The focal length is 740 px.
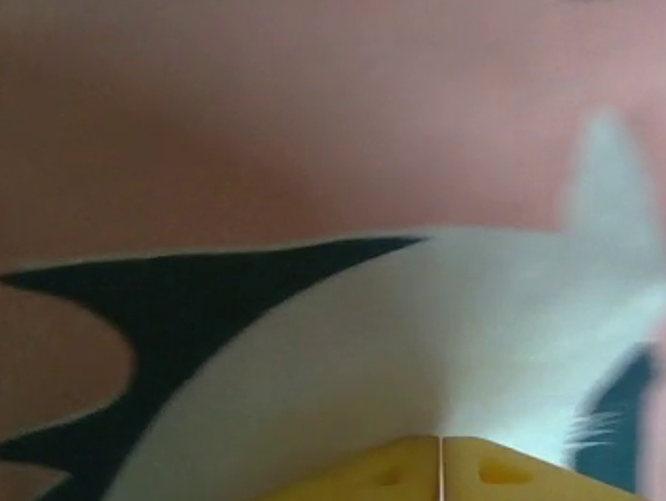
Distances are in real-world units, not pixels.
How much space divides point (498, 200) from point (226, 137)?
0.033 m

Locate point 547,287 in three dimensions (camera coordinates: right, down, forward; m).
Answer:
(0.028, 0.005, 0.093)

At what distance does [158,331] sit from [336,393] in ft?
0.072

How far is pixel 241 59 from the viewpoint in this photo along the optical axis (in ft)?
0.238

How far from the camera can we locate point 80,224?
0.076 m

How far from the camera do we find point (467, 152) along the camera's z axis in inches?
3.26

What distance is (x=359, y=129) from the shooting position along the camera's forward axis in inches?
3.08

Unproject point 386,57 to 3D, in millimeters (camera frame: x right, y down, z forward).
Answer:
(6, -20, 76)

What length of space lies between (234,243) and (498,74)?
0.034 meters

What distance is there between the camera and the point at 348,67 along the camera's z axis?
0.075 m

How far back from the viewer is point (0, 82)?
0.069 metres

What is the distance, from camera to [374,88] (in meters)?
0.077

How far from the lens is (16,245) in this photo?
0.074m

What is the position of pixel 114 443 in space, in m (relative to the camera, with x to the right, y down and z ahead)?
(-0.023, 0.021, 0.085)

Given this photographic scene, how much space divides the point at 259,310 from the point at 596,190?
0.044 metres

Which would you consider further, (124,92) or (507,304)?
(507,304)

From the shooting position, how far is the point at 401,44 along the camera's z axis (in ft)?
0.250

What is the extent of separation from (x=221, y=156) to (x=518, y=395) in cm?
5.2
